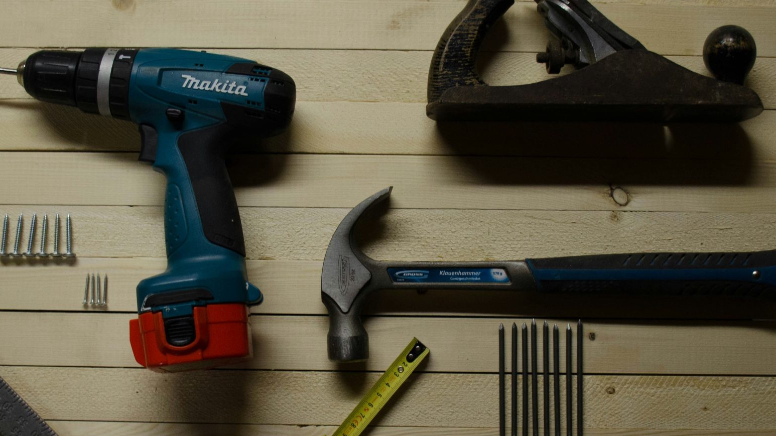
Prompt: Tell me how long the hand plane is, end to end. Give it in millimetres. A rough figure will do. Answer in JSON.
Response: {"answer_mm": 235}

